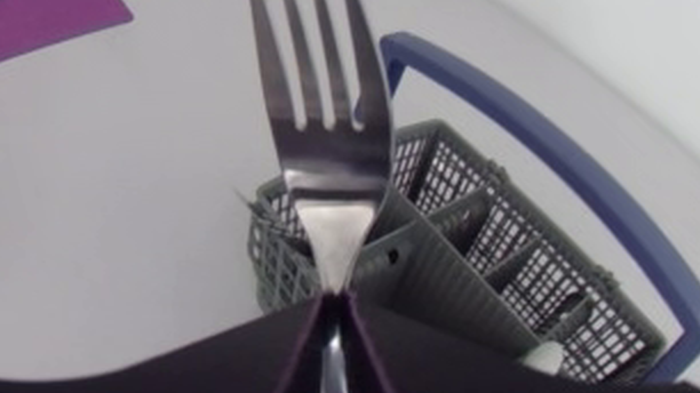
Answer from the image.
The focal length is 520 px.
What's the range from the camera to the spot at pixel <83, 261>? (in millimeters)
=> Looks like 363 mm.
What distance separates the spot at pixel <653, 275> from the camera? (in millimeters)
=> The spot at pixel <653, 275> sits about 174 mm away.
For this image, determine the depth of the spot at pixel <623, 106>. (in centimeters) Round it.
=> Roughly 66 cm from the viewpoint.
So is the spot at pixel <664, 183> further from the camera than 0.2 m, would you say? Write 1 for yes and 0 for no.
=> 1
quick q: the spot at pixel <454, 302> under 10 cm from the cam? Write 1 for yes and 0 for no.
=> 0
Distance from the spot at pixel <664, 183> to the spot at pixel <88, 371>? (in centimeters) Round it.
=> About 63 cm, straight-line.
